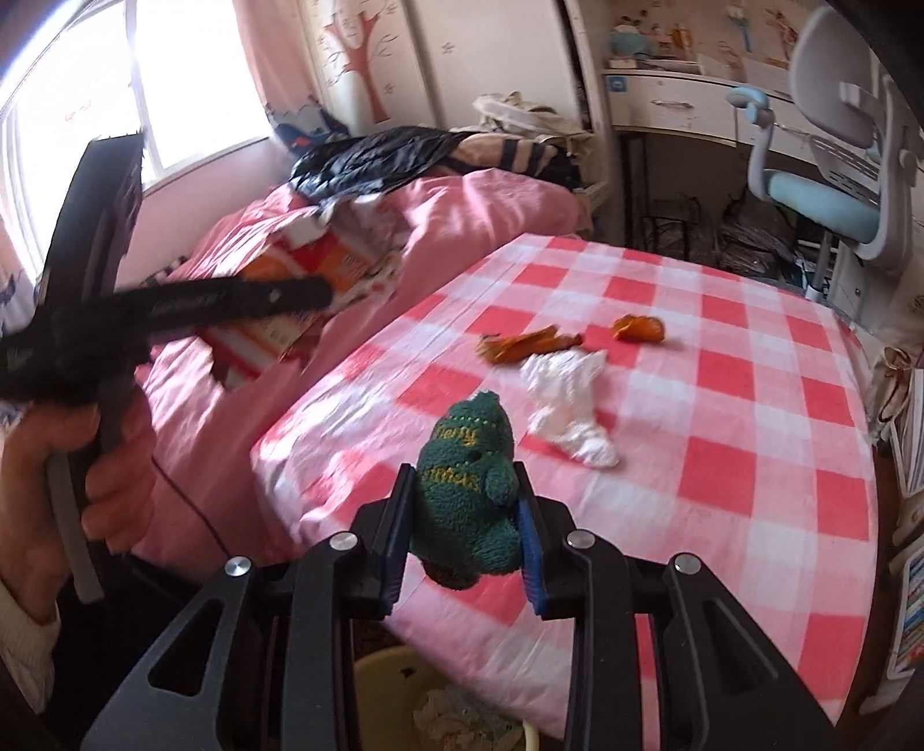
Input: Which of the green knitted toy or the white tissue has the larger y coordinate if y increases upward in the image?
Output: the white tissue
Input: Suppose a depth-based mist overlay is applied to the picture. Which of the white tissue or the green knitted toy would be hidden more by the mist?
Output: the white tissue
